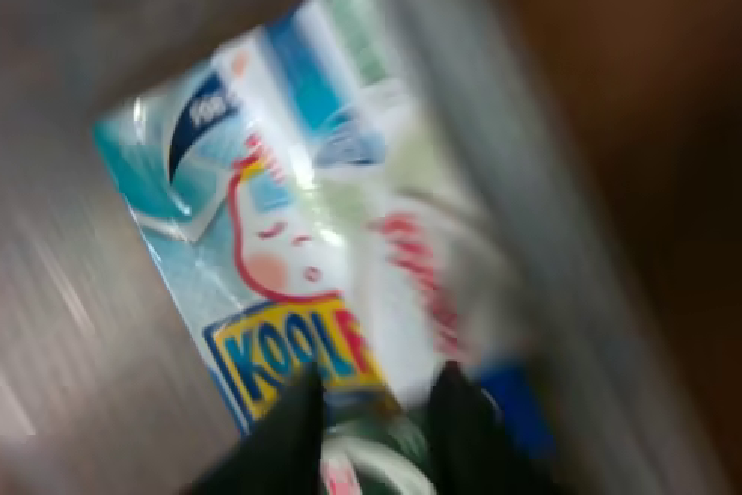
Measure the sideways offset of the blue-and-white packet at [279, 239] from the jaws. Use a full sentence.
To line the gripper up with the blue-and-white packet at [279, 239], it needs to move 3.6 centimetres left.
Give me the depth of the blue-and-white packet at [279, 239]. Use a full sentence.
The scene depth at the blue-and-white packet at [279, 239] is 17.3 centimetres.
